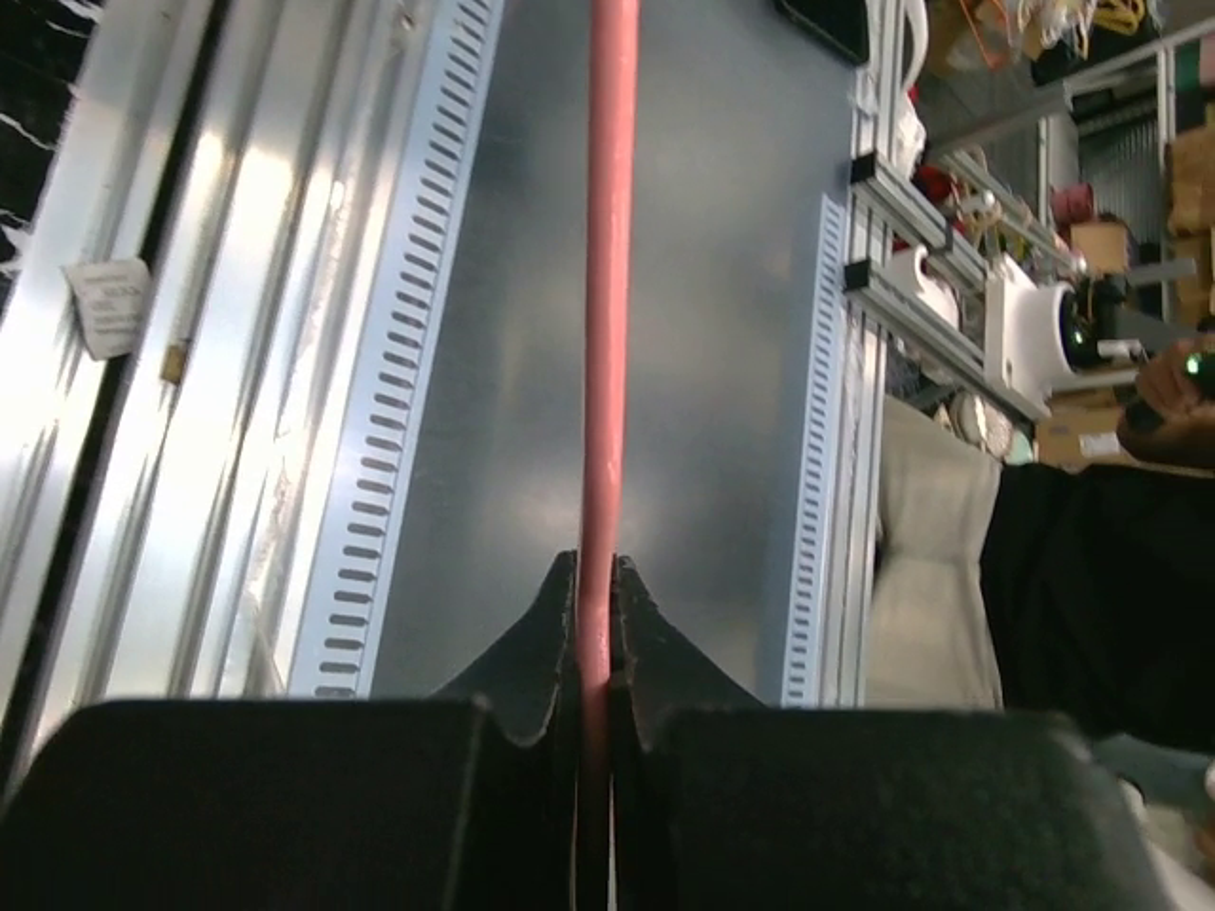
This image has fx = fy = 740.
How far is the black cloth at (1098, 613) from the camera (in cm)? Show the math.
Physical size ~ 33.4 cm
Edge pixels: (1098, 467), (1098, 735)
Size in pixels = 735 - 467 = 268 px
Distance = focal length * physical size / size in pixels = 740 * 33.4 / 268 = 92.2 cm
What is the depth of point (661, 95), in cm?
52.2
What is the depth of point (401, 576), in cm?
37.0
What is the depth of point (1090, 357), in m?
0.806
